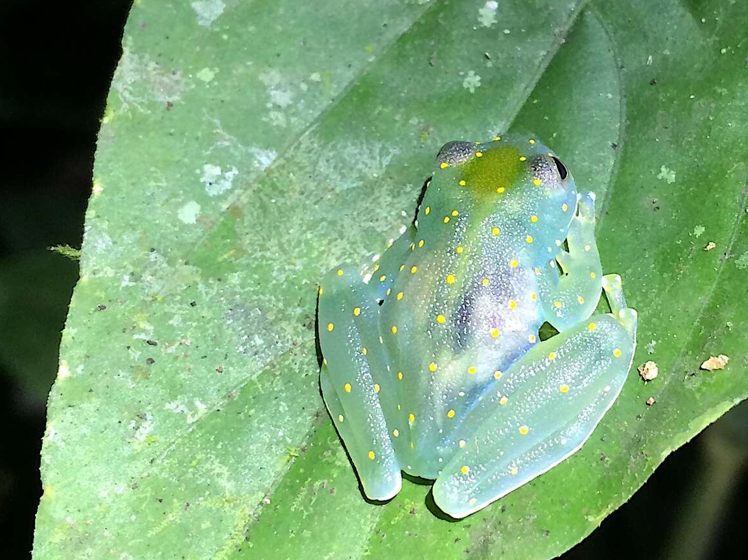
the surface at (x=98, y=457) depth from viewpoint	0.092 metres
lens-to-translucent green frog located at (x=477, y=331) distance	0.114 metres
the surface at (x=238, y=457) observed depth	0.095 metres
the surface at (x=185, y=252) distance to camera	0.095 metres
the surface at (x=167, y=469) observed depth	0.093 metres
